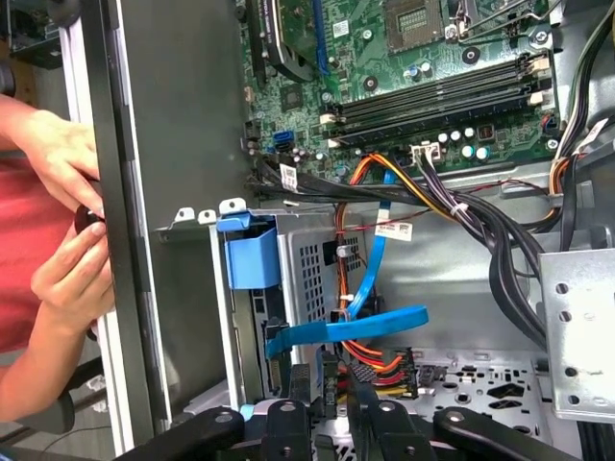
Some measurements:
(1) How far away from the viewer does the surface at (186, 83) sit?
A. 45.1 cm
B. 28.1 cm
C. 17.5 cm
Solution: B. 28.1 cm
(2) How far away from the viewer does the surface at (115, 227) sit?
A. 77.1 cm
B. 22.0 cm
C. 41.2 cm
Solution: B. 22.0 cm
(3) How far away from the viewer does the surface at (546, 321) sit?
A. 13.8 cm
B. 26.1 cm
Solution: A. 13.8 cm
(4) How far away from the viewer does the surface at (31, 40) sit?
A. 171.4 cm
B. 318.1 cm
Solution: A. 171.4 cm
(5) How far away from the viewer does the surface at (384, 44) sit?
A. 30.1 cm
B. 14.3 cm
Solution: A. 30.1 cm
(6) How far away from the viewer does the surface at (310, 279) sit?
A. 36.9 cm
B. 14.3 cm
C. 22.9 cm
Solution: C. 22.9 cm
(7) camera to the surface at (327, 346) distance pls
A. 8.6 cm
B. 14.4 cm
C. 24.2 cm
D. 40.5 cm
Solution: C. 24.2 cm
